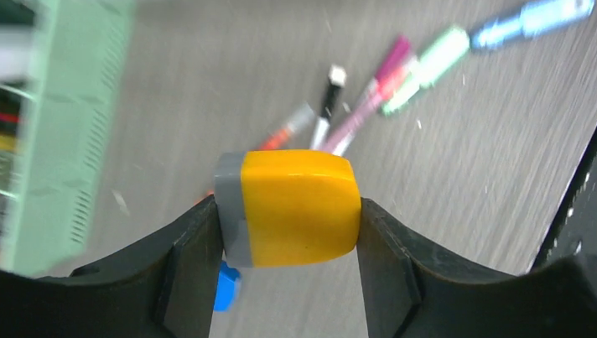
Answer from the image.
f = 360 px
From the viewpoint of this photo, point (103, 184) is 361mm away.
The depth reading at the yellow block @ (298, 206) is 131mm.
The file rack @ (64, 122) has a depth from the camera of 295mm.
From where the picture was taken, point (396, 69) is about 286mm away.
